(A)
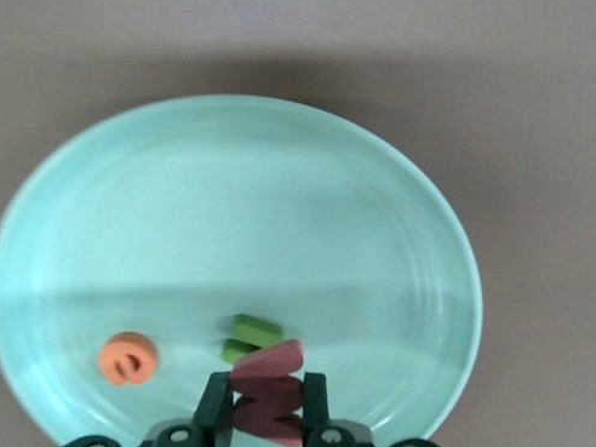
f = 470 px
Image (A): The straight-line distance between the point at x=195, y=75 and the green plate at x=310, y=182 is 6.0 cm.
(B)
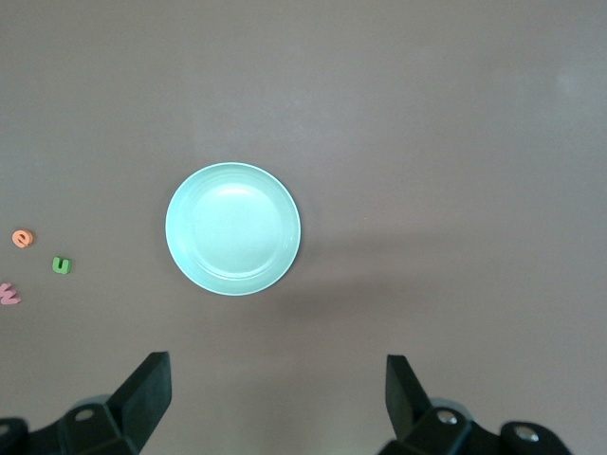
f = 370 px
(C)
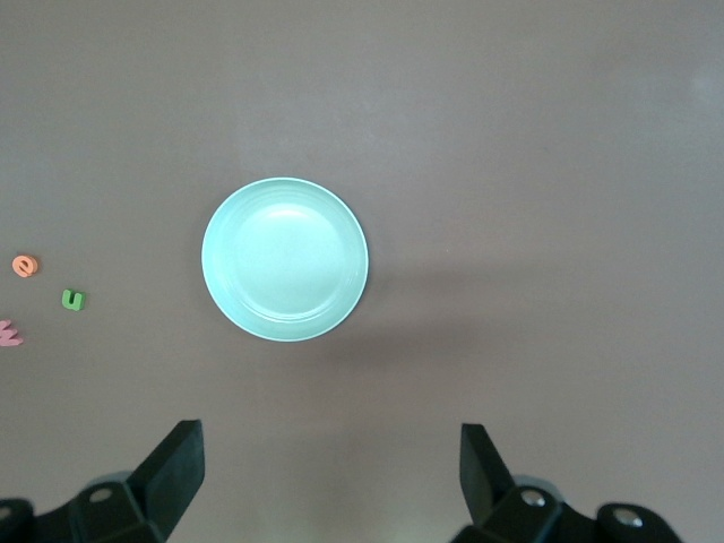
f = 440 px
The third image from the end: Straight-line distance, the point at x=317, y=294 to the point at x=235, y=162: 6.9 cm.
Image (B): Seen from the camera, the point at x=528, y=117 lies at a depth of 54.1 cm.
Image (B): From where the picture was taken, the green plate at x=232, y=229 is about 56.0 cm away.
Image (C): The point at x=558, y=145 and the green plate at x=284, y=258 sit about 35.9 cm from each other.
